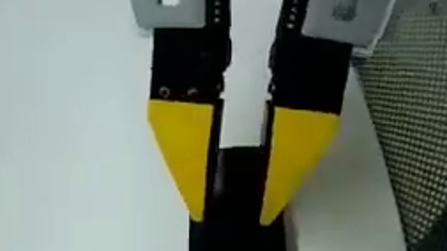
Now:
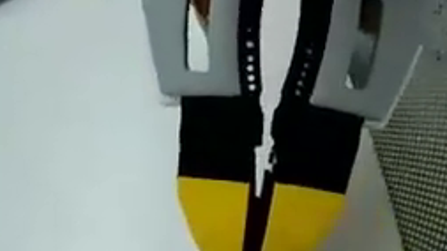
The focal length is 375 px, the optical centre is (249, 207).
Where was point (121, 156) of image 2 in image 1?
[107, 131]
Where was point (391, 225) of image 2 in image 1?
[388, 193]
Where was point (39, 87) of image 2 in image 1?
[21, 64]
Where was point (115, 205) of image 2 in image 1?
[104, 184]
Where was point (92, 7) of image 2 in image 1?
out of view
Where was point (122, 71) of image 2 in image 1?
[105, 41]
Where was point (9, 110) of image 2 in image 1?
out of view
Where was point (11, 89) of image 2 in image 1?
out of view
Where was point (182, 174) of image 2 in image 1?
moved
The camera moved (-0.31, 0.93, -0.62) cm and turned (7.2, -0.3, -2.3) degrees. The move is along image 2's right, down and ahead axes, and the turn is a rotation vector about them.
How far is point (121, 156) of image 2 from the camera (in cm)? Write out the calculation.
In image 1: (107, 131)
Lens distortion: too large to triangulate
Estimated depth ≈ 21.5 cm
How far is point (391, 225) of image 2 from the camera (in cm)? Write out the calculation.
In image 1: (388, 193)
Lens distortion: too large to triangulate
Estimated depth ≈ 18.8 cm
